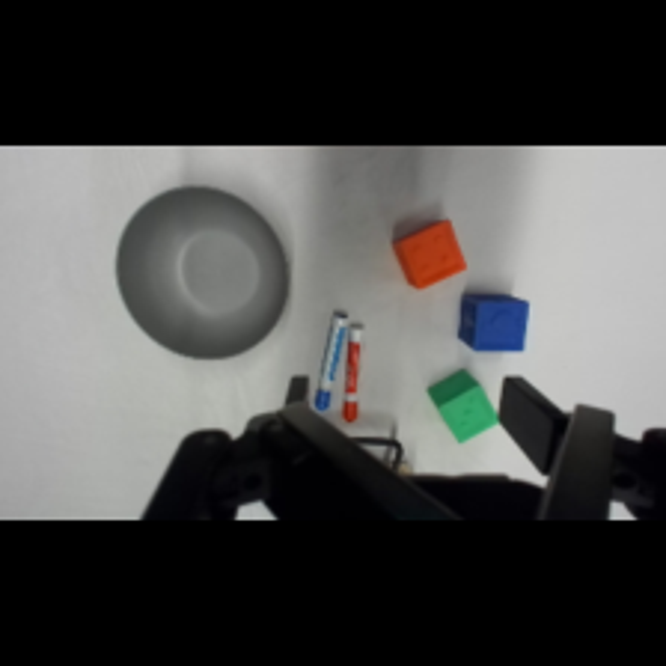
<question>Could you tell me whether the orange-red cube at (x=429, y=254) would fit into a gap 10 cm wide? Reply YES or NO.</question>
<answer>YES.</answer>
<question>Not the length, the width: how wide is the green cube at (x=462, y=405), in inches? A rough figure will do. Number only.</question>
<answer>2</answer>
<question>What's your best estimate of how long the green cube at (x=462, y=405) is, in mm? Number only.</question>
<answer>74</answer>
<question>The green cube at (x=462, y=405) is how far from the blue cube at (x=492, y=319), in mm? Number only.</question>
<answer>103</answer>
